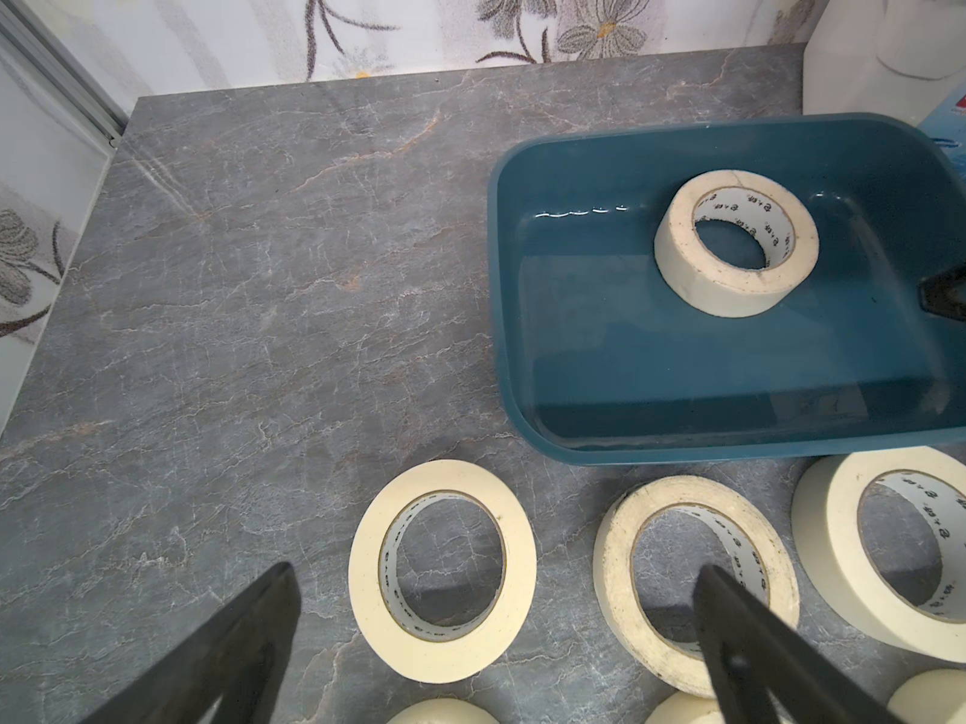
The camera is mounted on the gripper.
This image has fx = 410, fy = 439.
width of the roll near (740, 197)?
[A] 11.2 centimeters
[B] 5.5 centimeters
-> [A] 11.2 centimeters
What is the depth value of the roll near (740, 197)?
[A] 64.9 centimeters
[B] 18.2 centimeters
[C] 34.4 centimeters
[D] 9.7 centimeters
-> [C] 34.4 centimeters
